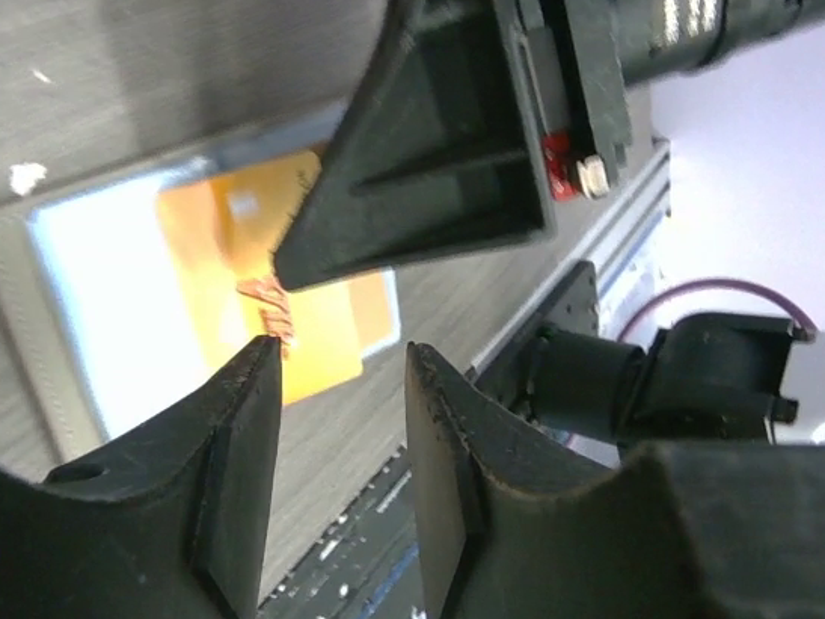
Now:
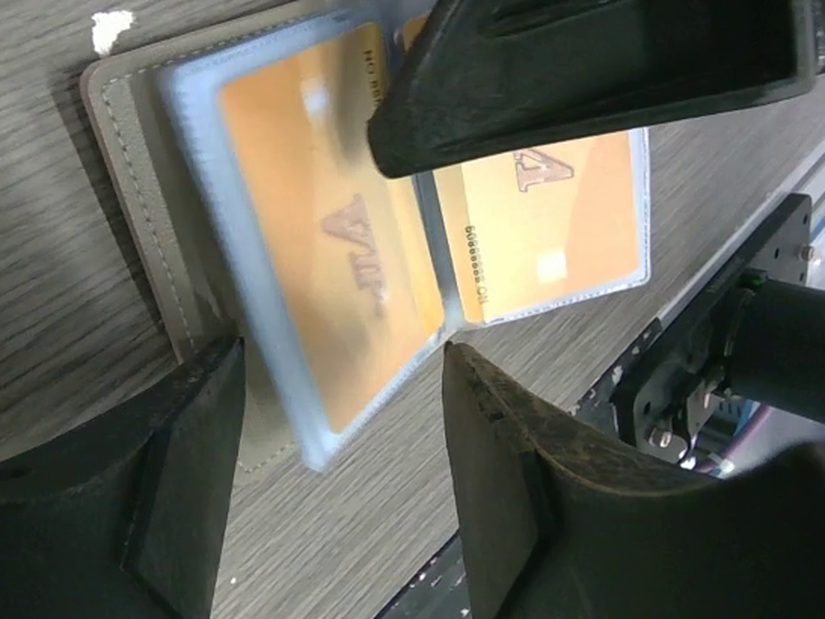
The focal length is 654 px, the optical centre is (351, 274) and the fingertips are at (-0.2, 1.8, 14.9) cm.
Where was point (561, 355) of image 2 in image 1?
[366, 426]
